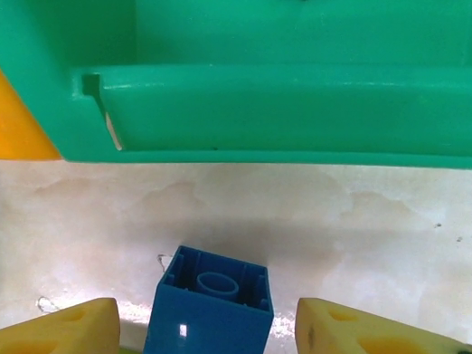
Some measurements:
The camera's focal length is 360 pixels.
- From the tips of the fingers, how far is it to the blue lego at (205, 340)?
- The fingertips are 0.007 m from the blue lego at (205, 340).
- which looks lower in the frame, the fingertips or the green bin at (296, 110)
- The fingertips are lower in the frame.
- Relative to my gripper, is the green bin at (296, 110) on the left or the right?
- Confirmed: right.
